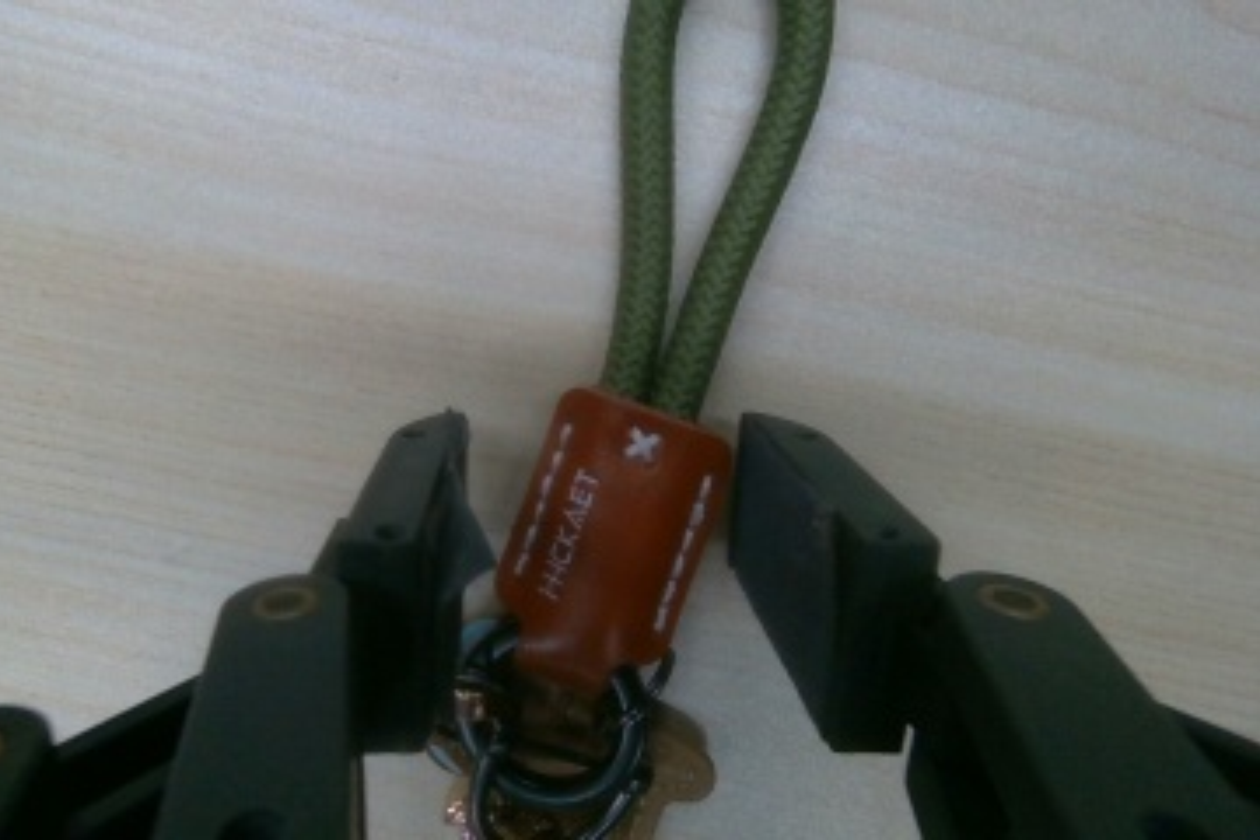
The orange-brown tag is roughly 0.022 meters across.
Judging from the image, the orange-brown tag is about 0.034 meters long.
The estimated depth of the keychain from the camera is 0.094 meters.
